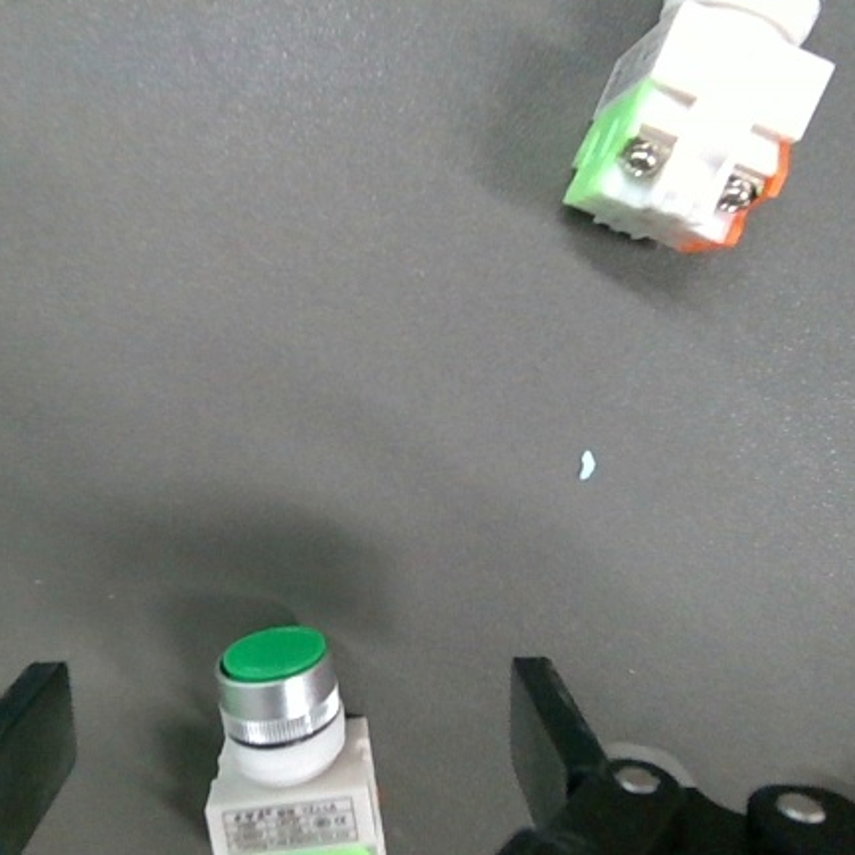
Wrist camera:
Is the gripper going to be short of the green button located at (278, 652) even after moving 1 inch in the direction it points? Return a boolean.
False

